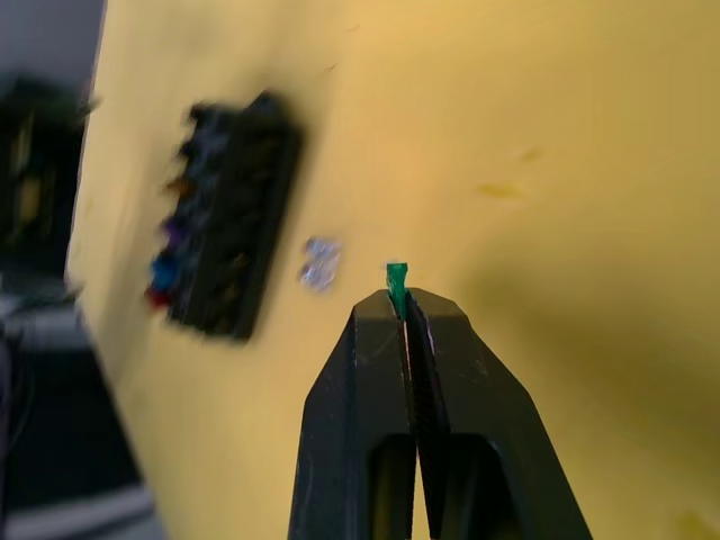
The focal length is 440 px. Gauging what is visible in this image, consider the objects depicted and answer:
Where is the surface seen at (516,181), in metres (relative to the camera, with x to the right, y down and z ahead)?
(0.038, -0.021, 0.108)

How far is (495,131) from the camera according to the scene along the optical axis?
113 millimetres

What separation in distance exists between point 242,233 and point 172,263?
0.04m

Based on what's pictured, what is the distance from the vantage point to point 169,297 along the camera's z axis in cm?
19.2

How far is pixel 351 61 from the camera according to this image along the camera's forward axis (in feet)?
0.51

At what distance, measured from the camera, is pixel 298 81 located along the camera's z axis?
7.08 inches

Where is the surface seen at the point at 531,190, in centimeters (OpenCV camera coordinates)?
(4.1, -1.9, 10.5)

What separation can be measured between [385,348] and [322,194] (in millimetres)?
104

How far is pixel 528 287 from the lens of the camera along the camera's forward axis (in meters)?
0.10

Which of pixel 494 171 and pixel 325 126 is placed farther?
pixel 325 126

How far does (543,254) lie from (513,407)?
1.92 inches

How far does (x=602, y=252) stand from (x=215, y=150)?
0.14 meters

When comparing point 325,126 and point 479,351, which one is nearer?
point 479,351

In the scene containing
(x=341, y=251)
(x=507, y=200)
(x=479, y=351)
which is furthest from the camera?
(x=341, y=251)

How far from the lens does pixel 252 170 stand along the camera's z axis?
17.5 centimetres

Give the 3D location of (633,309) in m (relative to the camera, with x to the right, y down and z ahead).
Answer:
(0.055, 0.008, 0.088)

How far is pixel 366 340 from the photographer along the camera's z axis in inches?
2.85

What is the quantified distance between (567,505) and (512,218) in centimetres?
6.8

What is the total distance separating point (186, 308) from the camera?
17.9cm

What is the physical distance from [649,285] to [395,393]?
5.9 cm

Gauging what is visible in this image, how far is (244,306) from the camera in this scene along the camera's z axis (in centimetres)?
19.0

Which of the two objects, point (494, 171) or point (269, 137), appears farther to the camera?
point (269, 137)

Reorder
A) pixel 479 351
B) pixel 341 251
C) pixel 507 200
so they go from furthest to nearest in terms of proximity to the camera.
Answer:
pixel 341 251, pixel 507 200, pixel 479 351
